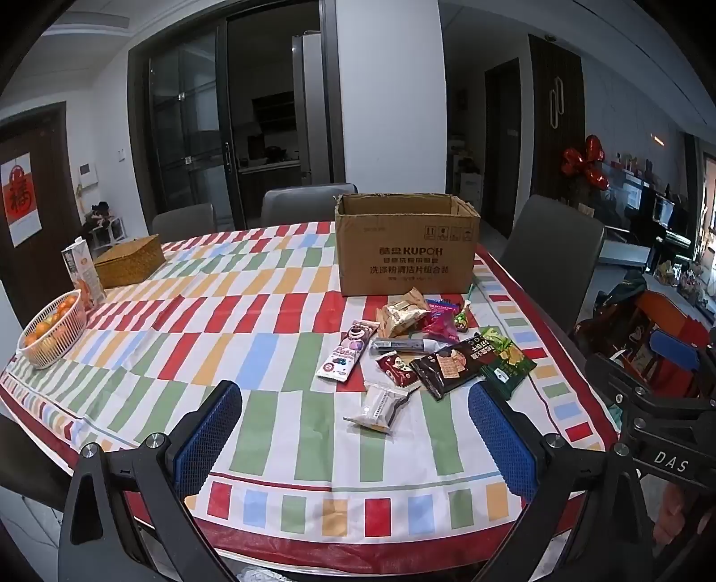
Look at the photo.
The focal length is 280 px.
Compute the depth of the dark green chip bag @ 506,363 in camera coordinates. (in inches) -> 12.0
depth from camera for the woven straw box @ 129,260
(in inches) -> 22.6
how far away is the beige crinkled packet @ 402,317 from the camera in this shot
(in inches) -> 14.9
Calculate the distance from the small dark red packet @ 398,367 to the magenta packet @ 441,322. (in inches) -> 4.1
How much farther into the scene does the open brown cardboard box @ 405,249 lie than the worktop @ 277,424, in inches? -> 5.9
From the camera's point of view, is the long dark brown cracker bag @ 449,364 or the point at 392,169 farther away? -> point at 392,169
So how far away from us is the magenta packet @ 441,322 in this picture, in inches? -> 14.8
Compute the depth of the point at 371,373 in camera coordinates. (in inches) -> 13.4
